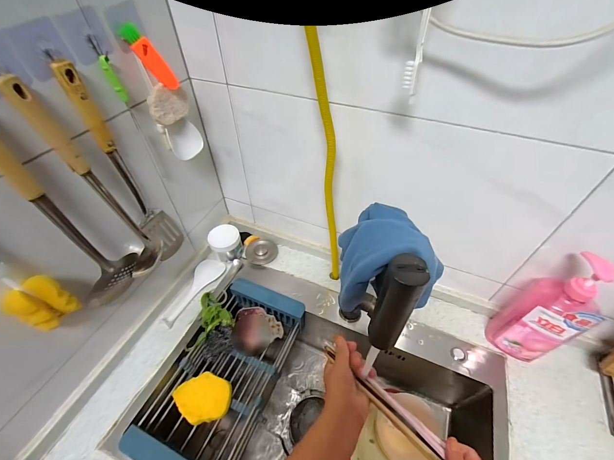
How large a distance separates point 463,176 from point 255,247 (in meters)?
0.51

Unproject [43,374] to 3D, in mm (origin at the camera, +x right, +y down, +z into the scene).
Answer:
(-426, 234, 452)

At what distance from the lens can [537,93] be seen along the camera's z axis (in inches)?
13.84

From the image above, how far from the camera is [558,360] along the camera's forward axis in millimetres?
568

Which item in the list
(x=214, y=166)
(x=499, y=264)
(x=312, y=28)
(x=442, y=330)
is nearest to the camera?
(x=312, y=28)

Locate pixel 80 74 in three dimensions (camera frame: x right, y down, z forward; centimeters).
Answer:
(-29.7, -20.4, 36.7)

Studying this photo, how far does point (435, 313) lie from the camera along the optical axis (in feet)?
2.20

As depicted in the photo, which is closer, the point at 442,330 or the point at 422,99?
the point at 422,99

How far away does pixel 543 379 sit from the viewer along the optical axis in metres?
0.55

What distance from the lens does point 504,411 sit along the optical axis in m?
0.52

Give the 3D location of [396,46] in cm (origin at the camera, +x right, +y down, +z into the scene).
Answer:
(11.8, -24.3, 37.3)

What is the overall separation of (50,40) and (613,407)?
104.6 cm

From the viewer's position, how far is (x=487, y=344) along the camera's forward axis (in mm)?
599

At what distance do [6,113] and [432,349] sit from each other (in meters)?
0.78

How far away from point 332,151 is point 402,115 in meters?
0.12

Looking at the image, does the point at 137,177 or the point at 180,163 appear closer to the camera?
the point at 137,177

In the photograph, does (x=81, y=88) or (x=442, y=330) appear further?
(x=442, y=330)

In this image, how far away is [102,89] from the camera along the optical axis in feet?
1.30

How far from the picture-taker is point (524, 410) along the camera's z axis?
52.0 centimetres

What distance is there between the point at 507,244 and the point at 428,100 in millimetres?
314

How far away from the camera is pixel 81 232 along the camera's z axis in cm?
41.0

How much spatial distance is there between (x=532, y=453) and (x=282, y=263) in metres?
0.60

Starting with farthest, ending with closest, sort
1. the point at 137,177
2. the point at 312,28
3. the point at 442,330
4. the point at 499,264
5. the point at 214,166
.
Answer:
the point at 214,166
the point at 442,330
the point at 499,264
the point at 137,177
the point at 312,28
